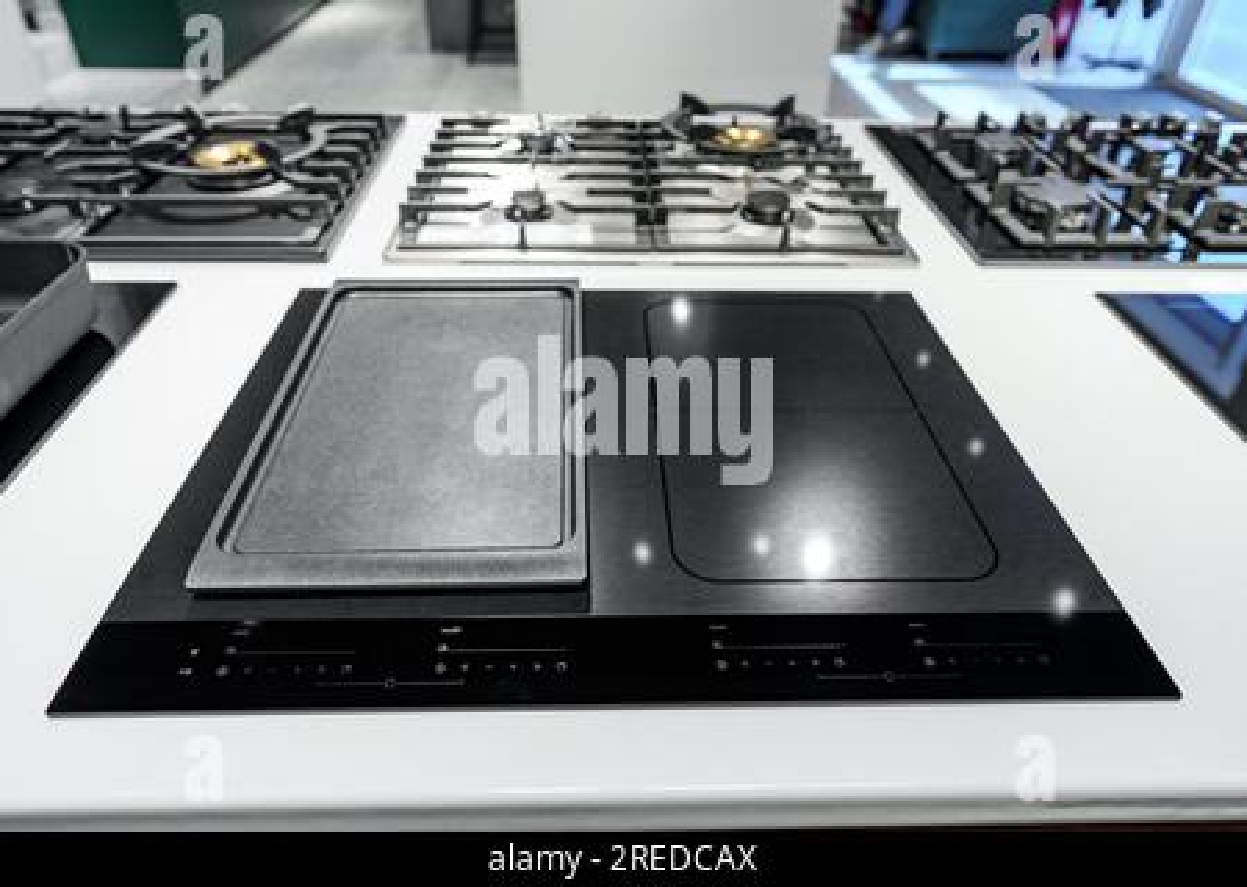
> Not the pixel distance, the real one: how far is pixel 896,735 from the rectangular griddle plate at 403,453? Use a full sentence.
Measured point to point, pixel 896,735 and the rectangular griddle plate at 403,453 are 12.4 inches apart.
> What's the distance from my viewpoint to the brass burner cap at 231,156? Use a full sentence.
The range from the camera to the brass burner cap at 231,156 is 36.9 inches.
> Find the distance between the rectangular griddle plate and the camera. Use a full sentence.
From where the picture was taken, the rectangular griddle plate is about 24.2 inches away.
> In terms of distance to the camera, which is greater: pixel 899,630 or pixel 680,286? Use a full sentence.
When pixel 899,630 and pixel 680,286 are compared by camera distance, the farther is pixel 680,286.
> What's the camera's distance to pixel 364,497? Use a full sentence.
Relative to the camera, pixel 364,497 sits at a depth of 22.8 inches.
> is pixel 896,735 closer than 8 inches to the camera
no
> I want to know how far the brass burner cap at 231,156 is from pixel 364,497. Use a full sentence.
The real-world distance between the brass burner cap at 231,156 and pixel 364,497 is approximately 19.7 inches.
